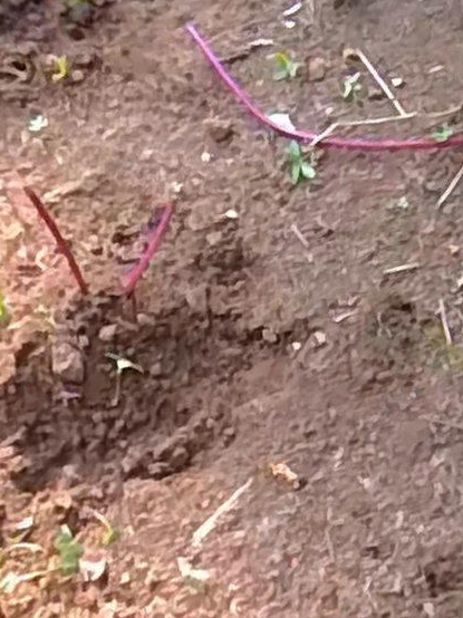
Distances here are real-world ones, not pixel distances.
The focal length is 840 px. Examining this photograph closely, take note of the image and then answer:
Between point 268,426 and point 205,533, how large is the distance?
0.215ft

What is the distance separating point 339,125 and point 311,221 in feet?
0.240

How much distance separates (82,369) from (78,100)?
0.684ft

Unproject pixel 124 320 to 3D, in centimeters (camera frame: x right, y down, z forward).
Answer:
(-5.9, 0.6, 49.0)

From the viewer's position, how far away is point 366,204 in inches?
20.42

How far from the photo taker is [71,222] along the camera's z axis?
21.97 inches

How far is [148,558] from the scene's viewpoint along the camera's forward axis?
455 mm

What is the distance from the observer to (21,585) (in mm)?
459

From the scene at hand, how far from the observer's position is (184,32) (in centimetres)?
60.2

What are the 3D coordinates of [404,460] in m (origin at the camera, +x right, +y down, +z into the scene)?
(0.095, 0.082, 0.452)

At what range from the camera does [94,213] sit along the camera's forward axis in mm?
559

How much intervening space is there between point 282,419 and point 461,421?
0.100 m

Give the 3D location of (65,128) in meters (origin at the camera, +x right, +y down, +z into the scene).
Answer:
(-0.112, -0.124, 0.586)

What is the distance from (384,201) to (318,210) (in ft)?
0.137

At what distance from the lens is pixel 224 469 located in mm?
468

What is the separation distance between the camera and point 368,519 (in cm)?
43.9

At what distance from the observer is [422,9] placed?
0.578m

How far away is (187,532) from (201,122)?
26.8 centimetres
